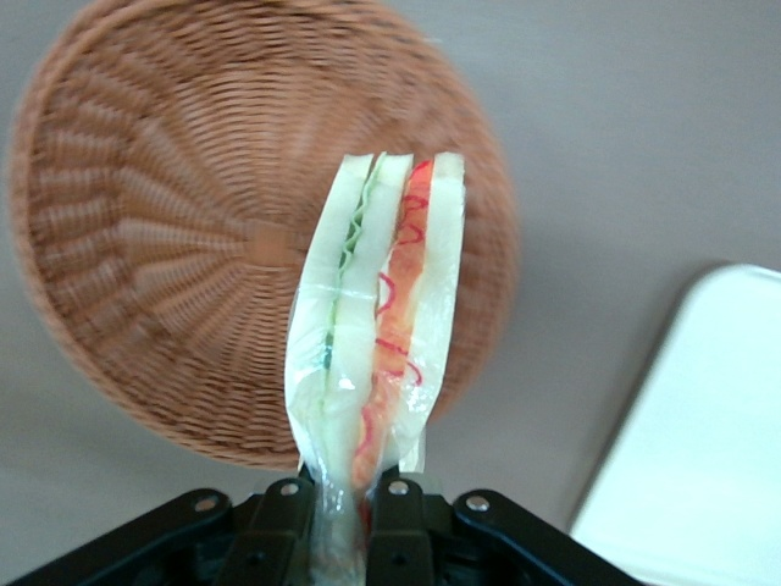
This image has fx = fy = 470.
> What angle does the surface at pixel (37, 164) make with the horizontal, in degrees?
61
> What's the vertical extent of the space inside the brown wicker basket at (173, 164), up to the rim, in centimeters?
4.4
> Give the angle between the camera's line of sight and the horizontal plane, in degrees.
71
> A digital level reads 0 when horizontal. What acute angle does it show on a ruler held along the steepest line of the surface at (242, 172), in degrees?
3
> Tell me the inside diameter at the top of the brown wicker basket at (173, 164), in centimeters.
27.8
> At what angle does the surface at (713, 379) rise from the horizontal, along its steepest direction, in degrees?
1
